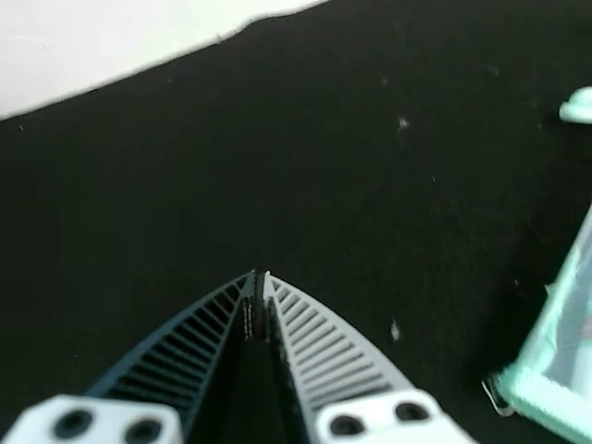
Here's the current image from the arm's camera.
please estimate depth for the spot at pixel column 479, row 202
Reply in plain English. It's roughly 20.6 cm from the lens.
I want to know how far the spot at pixel column 215, row 71 is from the spot at pixel column 345, row 31. Reply in plain English. Straight line: 10.9 cm.
Nearer to camera: the spot at pixel column 345, row 31, or the spot at pixel column 132, row 315? Reply in plain English. Closer: the spot at pixel column 132, row 315
